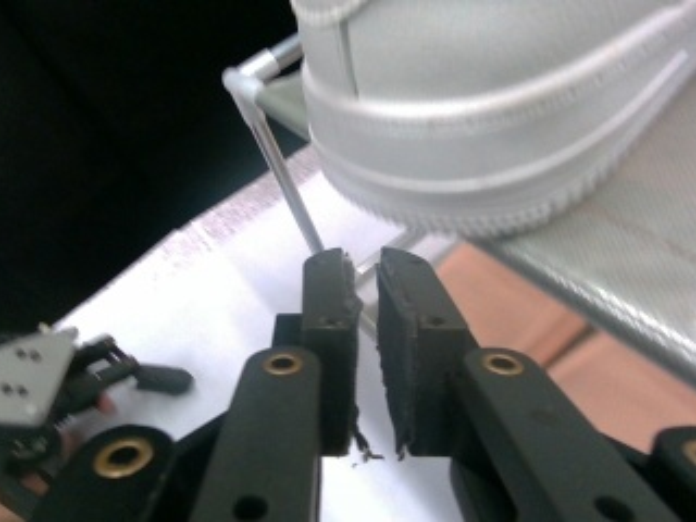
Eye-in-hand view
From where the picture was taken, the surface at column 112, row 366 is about 323 mm away.
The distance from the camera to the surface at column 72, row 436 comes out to 338 mm.
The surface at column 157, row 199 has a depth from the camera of 1207 mm.
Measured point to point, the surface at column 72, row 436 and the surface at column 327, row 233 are 255 mm apart.
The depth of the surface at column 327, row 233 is 421 mm.
